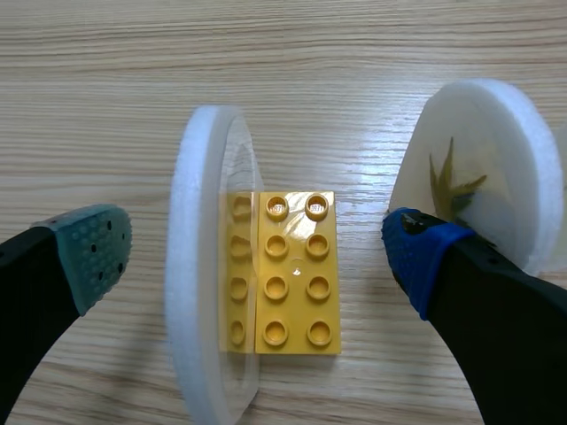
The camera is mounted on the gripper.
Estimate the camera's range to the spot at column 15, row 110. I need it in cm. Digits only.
20.8

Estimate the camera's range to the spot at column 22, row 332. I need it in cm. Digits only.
8.1

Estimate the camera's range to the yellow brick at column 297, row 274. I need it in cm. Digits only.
12.9

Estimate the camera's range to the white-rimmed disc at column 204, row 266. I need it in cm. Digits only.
6.5

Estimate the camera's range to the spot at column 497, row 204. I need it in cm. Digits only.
8.3

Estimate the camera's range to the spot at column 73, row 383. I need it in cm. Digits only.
15.3

